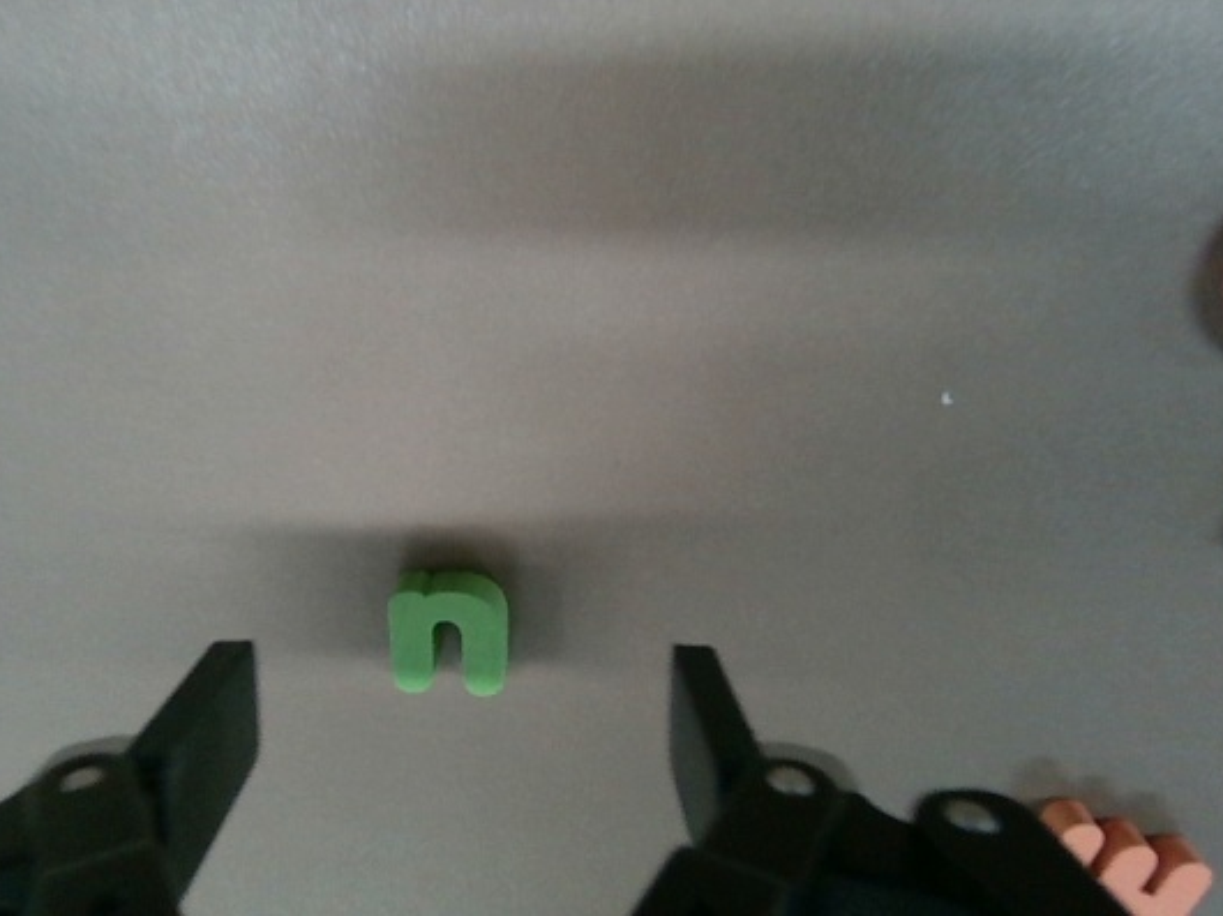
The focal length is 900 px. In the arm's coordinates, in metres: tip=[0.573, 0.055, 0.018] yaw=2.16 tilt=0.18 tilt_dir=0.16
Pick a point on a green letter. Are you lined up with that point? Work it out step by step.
Green letter: pixel (430, 603)
Where the gripper would land: (471, 661)
Error right in the picture ≈ -0.007 m
Error up in the picture ≈ 0.012 m
Picture right, in the arm's axes = (cos(yaw), sin(yaw)) = (cos(2.16), sin(2.16)) = (-0.556, 0.831)
Picture up, in the arm's axes = (-sin(yaw), cos(yaw)) = (-0.831, -0.556)
Move = error right × picture right + error up × picture up = -0.007 × (-0.556, 0.831) + 0.012 × (-0.831, -0.556) = (-0.006, -0.012) m
New position = tip + move = (0.573, 0.055) + (-0.006, -0.012) = (0.567, 0.043) m
Length of the move = √((-0.006)² + (-0.012)²) = 0.013 m
Lined up (within 0.02 m)? 0.013 < 0.02, so yes
